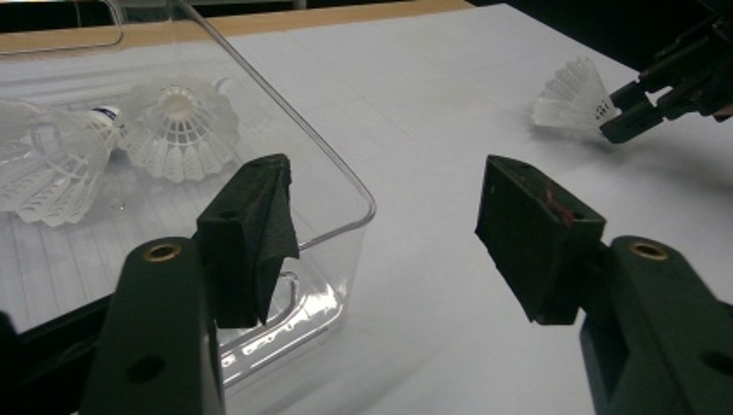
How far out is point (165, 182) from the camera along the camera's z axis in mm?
231

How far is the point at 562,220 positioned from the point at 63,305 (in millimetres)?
205

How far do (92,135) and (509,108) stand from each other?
0.348m

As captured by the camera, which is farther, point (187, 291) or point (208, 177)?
point (208, 177)

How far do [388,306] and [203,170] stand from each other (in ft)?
0.466

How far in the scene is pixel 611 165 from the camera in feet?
1.093

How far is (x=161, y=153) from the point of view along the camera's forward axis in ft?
0.766

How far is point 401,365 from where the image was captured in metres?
0.176

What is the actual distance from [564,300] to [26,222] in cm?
25.1

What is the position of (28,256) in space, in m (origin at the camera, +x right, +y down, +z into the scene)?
(-0.166, 0.024, 0.183)

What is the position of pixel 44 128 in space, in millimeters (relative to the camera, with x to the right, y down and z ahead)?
(-177, -43, 205)

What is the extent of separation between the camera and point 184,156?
0.784ft

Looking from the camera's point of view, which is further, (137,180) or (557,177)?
(557,177)

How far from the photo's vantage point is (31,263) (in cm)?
18.0

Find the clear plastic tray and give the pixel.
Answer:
(346, 185)

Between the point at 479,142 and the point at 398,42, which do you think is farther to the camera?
the point at 398,42

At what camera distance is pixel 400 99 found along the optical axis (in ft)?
1.158

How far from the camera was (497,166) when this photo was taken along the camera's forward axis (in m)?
0.100
